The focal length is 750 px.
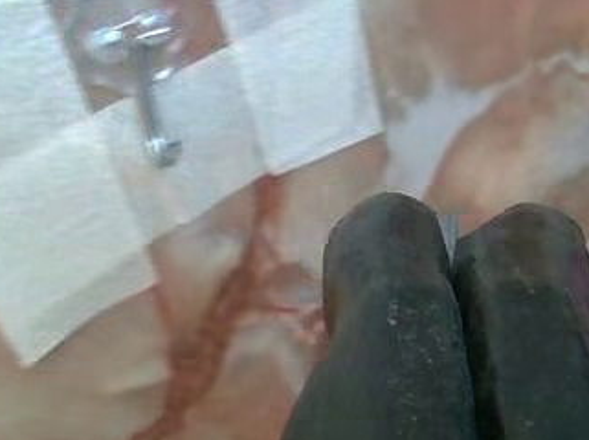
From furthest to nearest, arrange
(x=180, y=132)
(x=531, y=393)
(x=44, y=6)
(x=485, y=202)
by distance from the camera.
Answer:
1. (x=485, y=202)
2. (x=180, y=132)
3. (x=44, y=6)
4. (x=531, y=393)

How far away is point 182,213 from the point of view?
0.17 m

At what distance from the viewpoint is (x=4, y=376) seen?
6.52 inches

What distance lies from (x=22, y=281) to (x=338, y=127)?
8.0cm

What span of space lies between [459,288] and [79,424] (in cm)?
13.0

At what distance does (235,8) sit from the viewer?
0.16 m

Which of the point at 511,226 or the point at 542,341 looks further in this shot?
the point at 511,226

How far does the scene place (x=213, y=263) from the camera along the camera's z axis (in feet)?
0.60

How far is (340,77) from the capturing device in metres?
0.18

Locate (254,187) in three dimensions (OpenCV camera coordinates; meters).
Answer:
(-0.009, -0.008, 0.180)

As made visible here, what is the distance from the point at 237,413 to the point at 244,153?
8.0 centimetres

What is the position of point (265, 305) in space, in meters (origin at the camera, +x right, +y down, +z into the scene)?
(-0.007, 0.022, 0.200)

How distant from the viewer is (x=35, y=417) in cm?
17.5

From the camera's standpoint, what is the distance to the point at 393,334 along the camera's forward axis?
0.07m

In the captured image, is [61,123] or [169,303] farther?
[169,303]

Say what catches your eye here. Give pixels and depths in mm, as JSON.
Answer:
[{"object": "hook", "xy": [144, 79], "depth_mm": 152}]

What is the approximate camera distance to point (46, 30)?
0.14m

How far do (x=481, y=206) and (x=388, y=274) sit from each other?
0.555 ft
